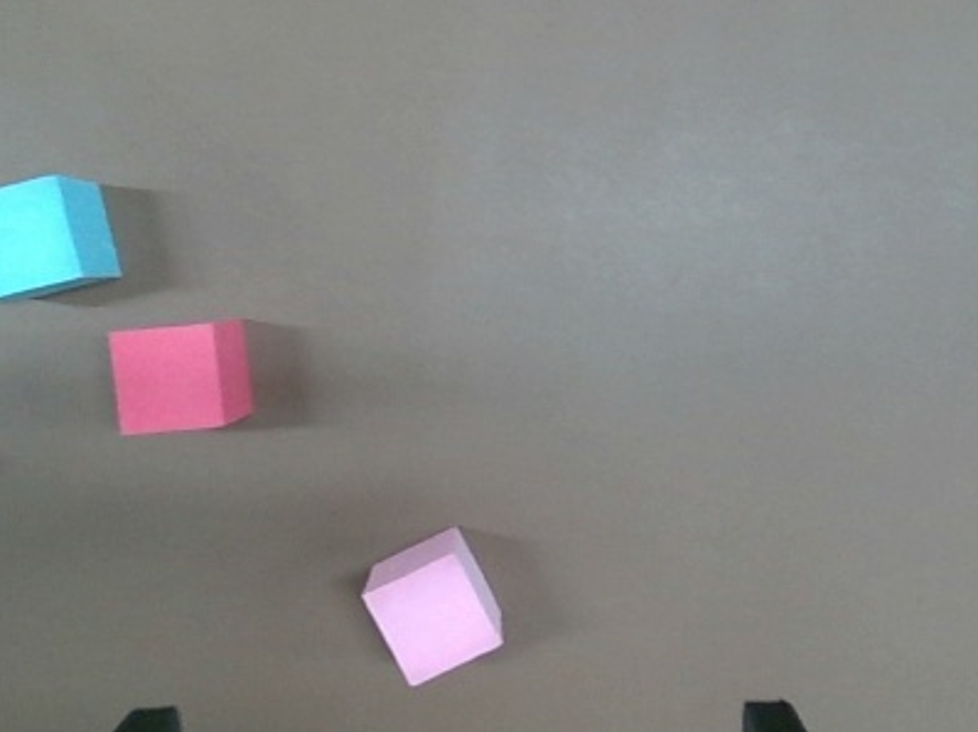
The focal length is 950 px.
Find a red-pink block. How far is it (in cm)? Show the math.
Location: (183, 377)
Edge pixels: (116, 384), (248, 371)
Span in pixels = sqrt((248 - 116)**2 + (384 - 371)**2) = 133 px
Real span ~ 7.5 cm
Depth = focal length * real span / span in pixels = 950 * 7.5 / 133 = 53.6 cm
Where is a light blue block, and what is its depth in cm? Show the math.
Location: (35, 237)
Edge pixels: (23, 184), (49, 291)
Span in pixels = sqrt((49 - 23)**2 + (291 - 184)**2) = 110 px
Real span ~ 6.1 cm
Depth = focal length * real span / span in pixels = 950 * 6.1 / 110 = 52.7 cm
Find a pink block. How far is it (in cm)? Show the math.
Location: (428, 598)
Edge pixels: (405, 550), (461, 663)
Span in pixels = sqrt((461 - 405)**2 + (663 - 550)**2) = 126 px
Real span ~ 7.4 cm
Depth = focal length * real span / span in pixels = 950 * 7.4 / 126 = 55.8 cm
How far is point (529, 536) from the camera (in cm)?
60.4
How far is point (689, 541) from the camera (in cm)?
60.6
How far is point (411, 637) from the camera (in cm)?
54.7
